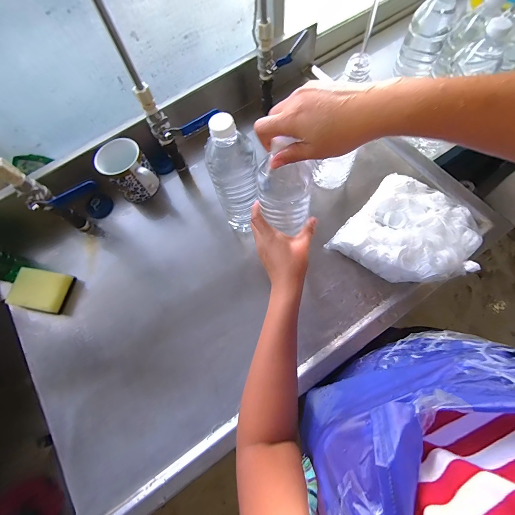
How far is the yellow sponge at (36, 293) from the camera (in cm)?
53.4
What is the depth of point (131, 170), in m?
0.52
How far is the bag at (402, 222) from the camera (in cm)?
50.1
